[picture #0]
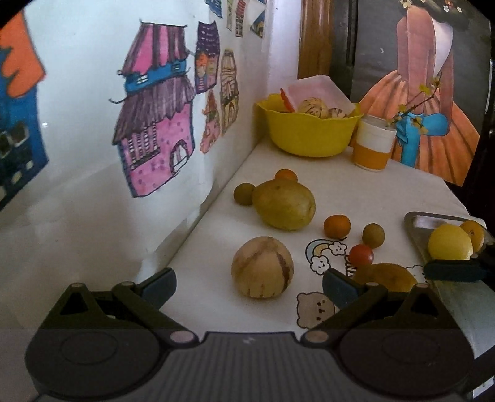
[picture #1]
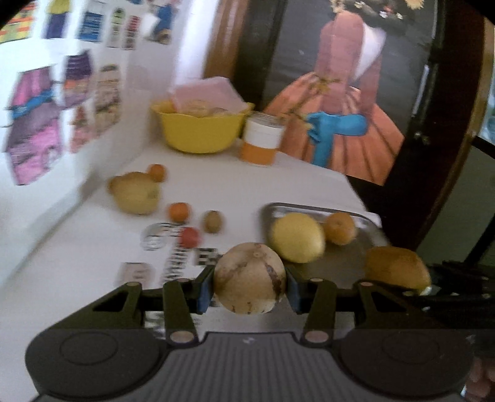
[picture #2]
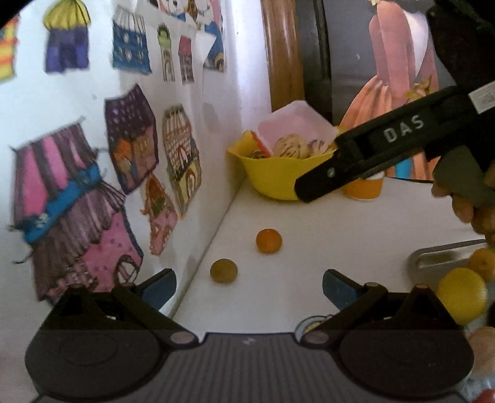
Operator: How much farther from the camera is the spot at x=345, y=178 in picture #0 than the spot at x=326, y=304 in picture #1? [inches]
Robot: 11.3
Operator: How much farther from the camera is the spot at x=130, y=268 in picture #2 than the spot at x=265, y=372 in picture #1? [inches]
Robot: 3.6
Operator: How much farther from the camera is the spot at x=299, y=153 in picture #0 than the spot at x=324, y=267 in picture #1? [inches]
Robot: 5.7
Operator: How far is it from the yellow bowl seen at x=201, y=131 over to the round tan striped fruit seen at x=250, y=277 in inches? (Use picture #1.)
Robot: 13.7
